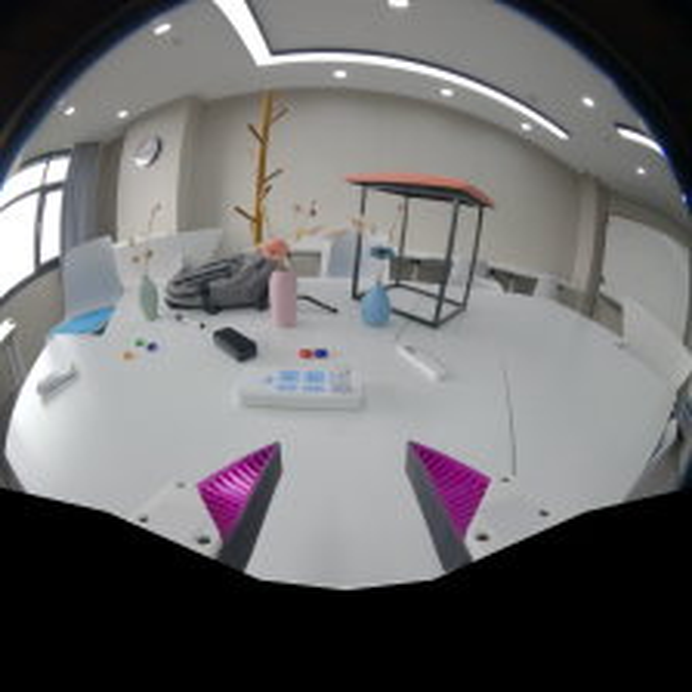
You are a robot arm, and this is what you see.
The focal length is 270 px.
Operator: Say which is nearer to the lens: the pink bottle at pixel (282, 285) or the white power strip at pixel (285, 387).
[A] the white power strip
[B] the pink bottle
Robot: [A]
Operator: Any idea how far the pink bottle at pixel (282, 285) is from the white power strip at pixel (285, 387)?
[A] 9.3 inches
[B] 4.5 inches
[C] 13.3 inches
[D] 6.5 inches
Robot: [C]
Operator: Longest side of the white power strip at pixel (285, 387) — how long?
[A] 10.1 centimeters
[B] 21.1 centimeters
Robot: [B]
